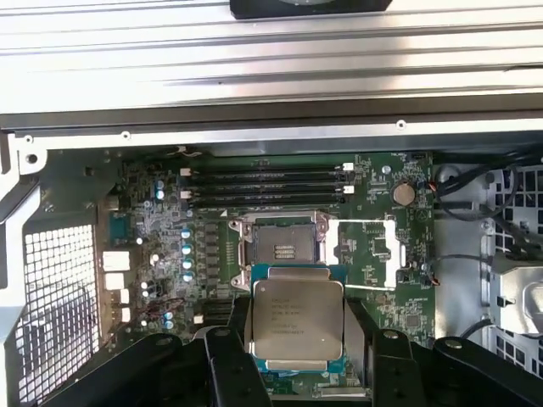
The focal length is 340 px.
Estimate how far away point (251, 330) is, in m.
0.153
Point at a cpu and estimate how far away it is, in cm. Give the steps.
Location: (296, 320)
Edges: (294, 371), (296, 267)
Size in the image = √((296 − 294)² + (371 − 267)²) = 104 px
Physical size ≈ 4.9 cm
Distance = focal length × physical size / size in the image = 340 × 4.9 / 104 = 16.0 cm
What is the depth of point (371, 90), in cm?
16.2
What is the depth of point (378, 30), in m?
0.158
